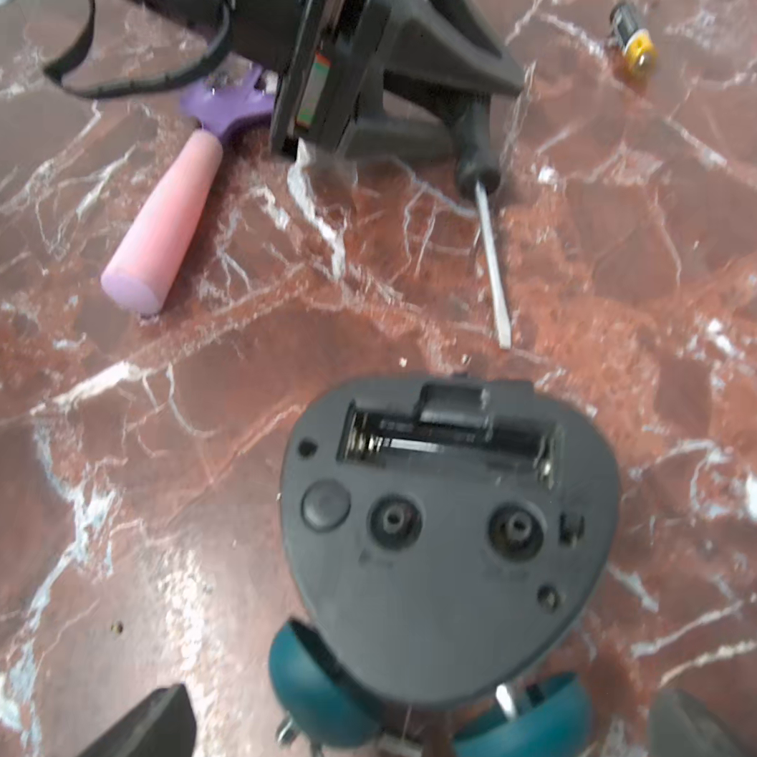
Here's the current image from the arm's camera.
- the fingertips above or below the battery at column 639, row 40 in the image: below
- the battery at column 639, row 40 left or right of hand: right
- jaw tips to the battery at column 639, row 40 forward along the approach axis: 266 mm
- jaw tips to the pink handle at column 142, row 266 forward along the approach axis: 159 mm
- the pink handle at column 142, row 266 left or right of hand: left
